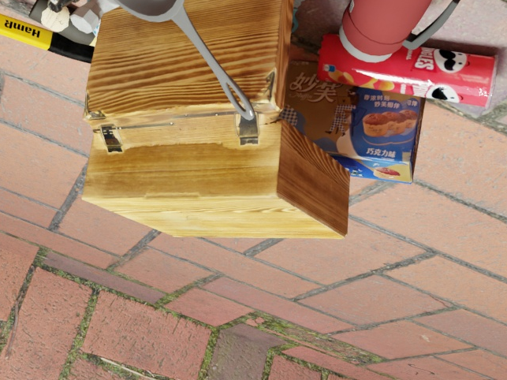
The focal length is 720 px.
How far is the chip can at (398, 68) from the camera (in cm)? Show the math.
Edges: (319, 56), (493, 82)
Actual size parallel to the image plane ≈ 24.0 cm
Size in the image = sqrt((493 - 319)^2 + (82 - 56)^2) = 176 px
Distance = focal length * actual size / size in the image = 720 * 24.0 / 176 = 98.2 cm
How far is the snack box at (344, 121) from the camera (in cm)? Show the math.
Edges: (285, 102), (417, 148)
Actual size parallel to the image plane ≈ 20.4 cm
Size in the image = sqrt((417 - 285)^2 + (148 - 102)^2) = 140 px
Distance = focal length * actual size / size in the image = 720 * 20.4 / 140 = 104.9 cm
